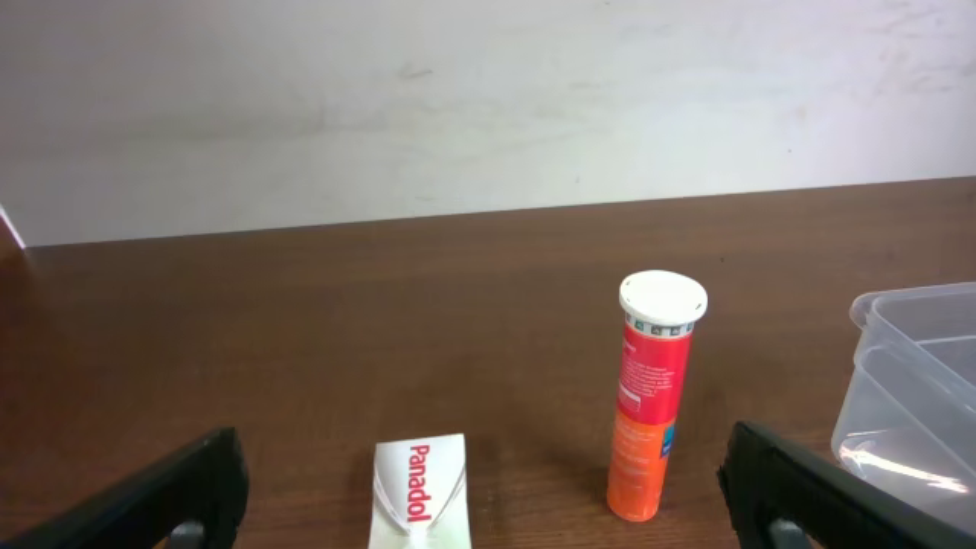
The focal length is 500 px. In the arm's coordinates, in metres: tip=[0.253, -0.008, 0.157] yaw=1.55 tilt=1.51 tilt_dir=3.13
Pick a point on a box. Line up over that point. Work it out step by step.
Box: pixel (420, 491)
Going straight down, the gripper lands: below the picture
Gap right in the picture ≈ -0.041 m
Gap up in the picture ≈ 0.094 m
Picture right, in the arm's axes = (cos(yaw), sin(yaw)) = (cos(1.55), sin(1.55)) = (0.021, 1.000)
Picture up, in the arm's axes = (-sin(yaw), cos(yaw)) = (-1.000, 0.021)
Move = gap right × picture right + gap up × picture up = -0.041 × (0.021, 1.000) + 0.094 × (-1.000, 0.021) = (-0.095, -0.039) m
Goal = tip + move = (0.253, -0.008) + (-0.095, -0.039) = (0.158, -0.047) m
Length of the move = √((-0.095)² + (-0.039)²) = 0.103 m
Lined up to begin with (within 0.02 m)? 0.103 ≥ 0.02, so no
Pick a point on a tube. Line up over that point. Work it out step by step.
Tube: pixel (654, 398)
Going straight down, the gripper lands: below the picture
Gap right in the picture ≈ 0.068 m
Gap up in the picture ≈ 0.093 m
Picture right, in the arm's axes = (cos(yaw), sin(yaw)) = (cos(1.55), sin(1.55)) = (0.021, 1.000)
Picture up, in the arm's axes = (-sin(yaw), cos(yaw)) = (-1.000, 0.021)
Move = gap right × picture right + gap up × picture up = 0.068 × (0.021, 1.000) + 0.093 × (-1.000, 0.021) = (-0.092, 0.070) m
Goal = tip + move = (0.253, -0.008) + (-0.092, 0.070) = (0.161, 0.062) m
Length of the move = √((-0.092)² + 0.070²) = 0.116 m
Lined up to begin with (within 0.02 m)? 0.116 ≥ 0.02, so no
